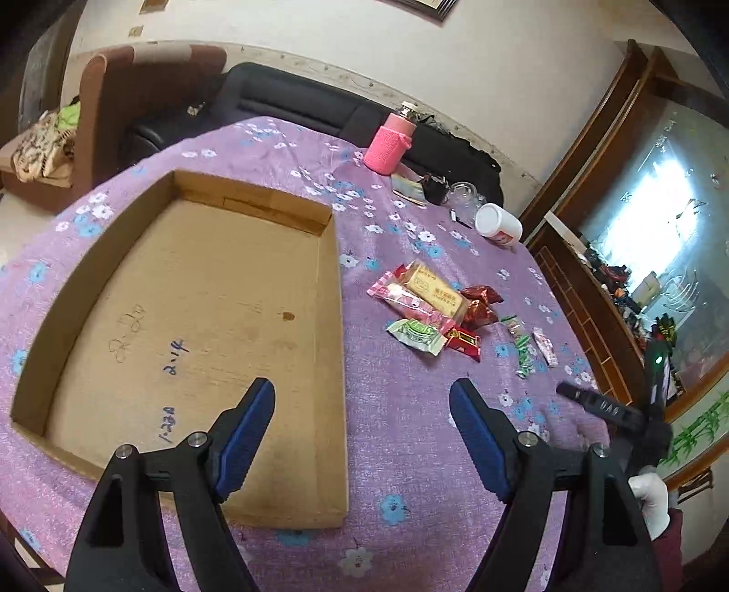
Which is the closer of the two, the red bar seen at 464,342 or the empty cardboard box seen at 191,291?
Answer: The empty cardboard box.
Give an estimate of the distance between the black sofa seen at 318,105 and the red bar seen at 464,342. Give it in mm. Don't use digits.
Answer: One thousand four hundred eighty-four millimetres.
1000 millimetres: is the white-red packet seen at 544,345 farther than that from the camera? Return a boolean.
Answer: False
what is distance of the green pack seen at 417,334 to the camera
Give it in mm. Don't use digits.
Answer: Two hundred sixty-nine millimetres.
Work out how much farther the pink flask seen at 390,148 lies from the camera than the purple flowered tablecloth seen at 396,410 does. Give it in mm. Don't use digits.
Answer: Three hundred forty millimetres.
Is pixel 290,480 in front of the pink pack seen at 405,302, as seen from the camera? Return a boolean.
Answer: True
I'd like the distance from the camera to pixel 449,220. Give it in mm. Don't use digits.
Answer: Five hundred ninety-six millimetres.
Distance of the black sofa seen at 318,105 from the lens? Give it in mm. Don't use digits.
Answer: One thousand two hundred eleven millimetres.
